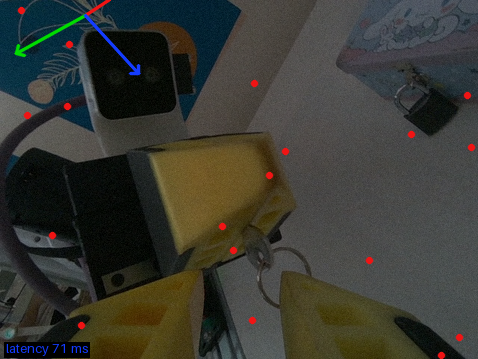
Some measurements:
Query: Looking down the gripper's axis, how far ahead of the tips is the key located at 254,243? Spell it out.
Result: nine millimetres
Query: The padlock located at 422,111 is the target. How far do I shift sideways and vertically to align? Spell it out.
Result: right by one hundred fifty-eight millimetres, up by eleven millimetres
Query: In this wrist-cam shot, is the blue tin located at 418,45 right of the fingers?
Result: yes
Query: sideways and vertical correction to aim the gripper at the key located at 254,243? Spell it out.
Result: right by four millimetres, up by nine millimetres
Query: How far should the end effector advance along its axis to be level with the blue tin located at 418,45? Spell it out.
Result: one hundred seventy-seven millimetres
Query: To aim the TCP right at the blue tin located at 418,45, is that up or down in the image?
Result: up
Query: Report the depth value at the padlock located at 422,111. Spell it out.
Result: two hundred fifty-four millimetres
